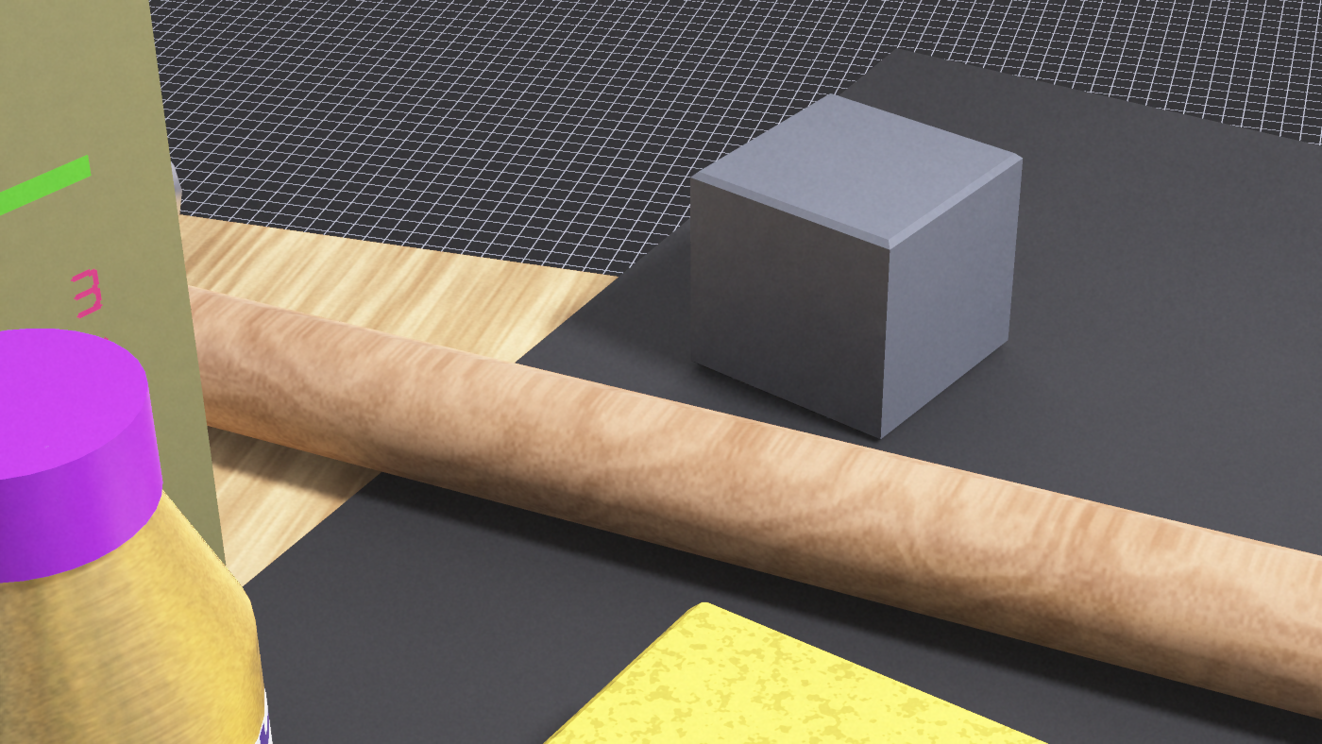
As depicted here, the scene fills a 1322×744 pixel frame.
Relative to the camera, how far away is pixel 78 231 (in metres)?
0.308

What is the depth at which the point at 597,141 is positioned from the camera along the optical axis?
2499 millimetres

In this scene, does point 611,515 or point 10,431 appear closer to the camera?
point 10,431

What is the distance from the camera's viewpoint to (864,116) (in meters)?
0.459

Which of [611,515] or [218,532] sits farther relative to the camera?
[611,515]

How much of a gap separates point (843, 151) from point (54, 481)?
0.770 feet

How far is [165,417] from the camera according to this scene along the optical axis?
33.2 centimetres

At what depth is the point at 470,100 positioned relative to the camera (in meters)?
2.586

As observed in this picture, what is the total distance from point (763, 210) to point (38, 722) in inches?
8.41

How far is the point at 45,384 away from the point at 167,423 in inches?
3.18

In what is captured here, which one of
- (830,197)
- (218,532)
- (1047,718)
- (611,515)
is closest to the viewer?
(218,532)

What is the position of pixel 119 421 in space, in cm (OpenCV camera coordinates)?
(-5.7, 0.5, 24.6)

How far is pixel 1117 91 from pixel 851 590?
7.467 ft

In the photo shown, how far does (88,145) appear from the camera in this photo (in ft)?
0.999

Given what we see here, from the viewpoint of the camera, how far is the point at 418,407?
0.413 metres

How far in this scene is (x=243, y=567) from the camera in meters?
0.413

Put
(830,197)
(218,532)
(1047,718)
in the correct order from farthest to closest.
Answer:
1. (830,197)
2. (1047,718)
3. (218,532)

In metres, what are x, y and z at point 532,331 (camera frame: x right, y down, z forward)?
(-0.026, -0.008, 0.479)

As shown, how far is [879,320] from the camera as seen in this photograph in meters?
0.426

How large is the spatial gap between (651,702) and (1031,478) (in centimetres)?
12.3

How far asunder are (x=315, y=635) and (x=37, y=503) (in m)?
0.155

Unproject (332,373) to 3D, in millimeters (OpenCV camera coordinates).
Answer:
(-59, 0, 420)
